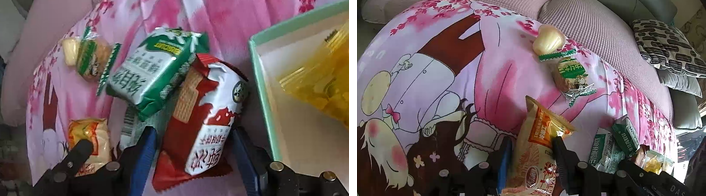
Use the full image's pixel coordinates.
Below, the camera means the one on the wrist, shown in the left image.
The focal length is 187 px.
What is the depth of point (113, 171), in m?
0.072
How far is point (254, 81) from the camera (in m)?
0.127
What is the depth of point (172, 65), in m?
0.117
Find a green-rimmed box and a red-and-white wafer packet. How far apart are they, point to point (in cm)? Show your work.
Green-rimmed box: pixel (262, 80), depth: about 10.2 cm
Red-and-white wafer packet: pixel (204, 120), depth: about 9.7 cm
Offset in the image plane: about 3.9 cm
Depth offset = 10.2 - 9.7 = 0.5 cm
Distance = sqrt(offset in the image plane^2 + depth offset^2) = sqrt(3.9^2 + 0.5^2) = 3.9 cm
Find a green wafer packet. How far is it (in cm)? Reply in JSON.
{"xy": [155, 68], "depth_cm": 11.5}
